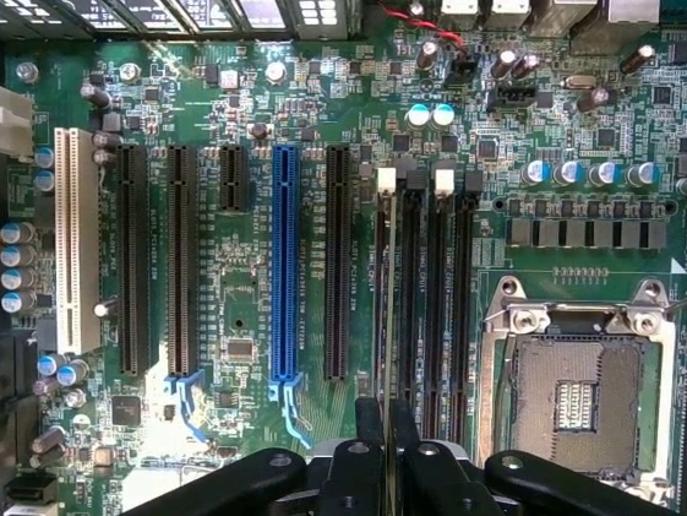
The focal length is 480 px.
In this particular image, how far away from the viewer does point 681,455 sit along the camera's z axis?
19.0 cm

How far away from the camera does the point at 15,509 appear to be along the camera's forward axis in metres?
0.20

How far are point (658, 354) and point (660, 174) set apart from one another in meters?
0.07

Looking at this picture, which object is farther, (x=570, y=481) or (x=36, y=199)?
(x=36, y=199)

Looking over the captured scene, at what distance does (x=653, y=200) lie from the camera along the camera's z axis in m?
0.19

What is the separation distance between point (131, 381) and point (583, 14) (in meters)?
0.22

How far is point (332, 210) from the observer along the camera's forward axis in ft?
0.60

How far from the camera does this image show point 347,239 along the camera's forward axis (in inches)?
7.34

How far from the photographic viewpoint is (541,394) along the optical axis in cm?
18.9

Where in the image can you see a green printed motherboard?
[249, 286]

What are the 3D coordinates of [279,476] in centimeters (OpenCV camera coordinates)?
(-1.2, 4.3, 9.3)

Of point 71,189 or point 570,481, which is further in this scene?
point 71,189

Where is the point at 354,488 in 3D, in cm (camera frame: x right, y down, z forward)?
(0.2, 4.2, 8.8)

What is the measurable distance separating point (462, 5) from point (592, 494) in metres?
0.16

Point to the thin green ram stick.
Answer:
(391,336)

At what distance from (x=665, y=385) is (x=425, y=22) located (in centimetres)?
17.0

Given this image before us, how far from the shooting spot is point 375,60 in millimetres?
189

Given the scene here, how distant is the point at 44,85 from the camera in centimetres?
19.4
